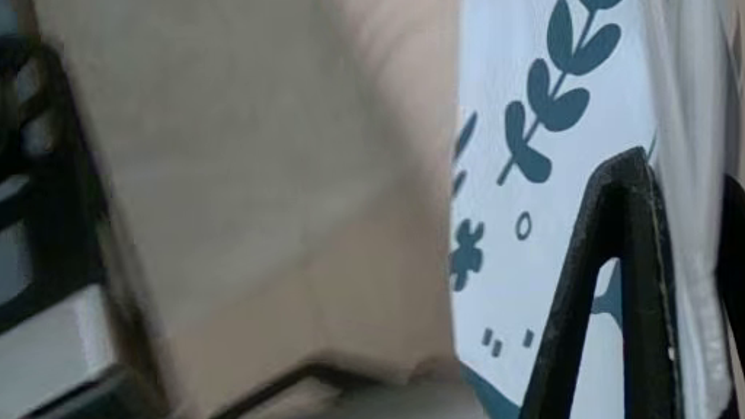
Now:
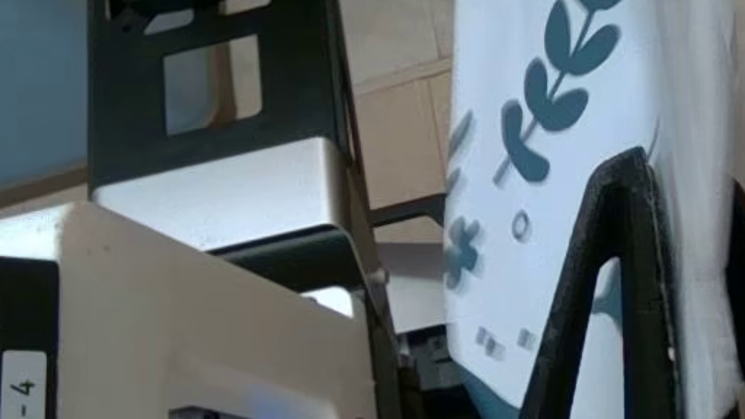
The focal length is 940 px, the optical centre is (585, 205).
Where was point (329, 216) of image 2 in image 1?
[110, 357]
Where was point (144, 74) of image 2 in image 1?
out of view
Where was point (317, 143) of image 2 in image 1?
[85, 294]
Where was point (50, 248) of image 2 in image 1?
out of view
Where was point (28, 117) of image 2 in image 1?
out of view
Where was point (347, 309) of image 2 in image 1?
out of view
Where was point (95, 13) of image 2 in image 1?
out of view
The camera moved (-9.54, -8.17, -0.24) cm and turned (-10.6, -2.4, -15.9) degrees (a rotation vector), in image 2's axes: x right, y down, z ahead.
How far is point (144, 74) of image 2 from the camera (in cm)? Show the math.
In image 1: out of view, so can't triangulate
Estimated depth: about 55.5 cm
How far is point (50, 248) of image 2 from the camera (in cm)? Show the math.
In image 1: out of view, so can't triangulate
Estimated depth: about 25.4 cm
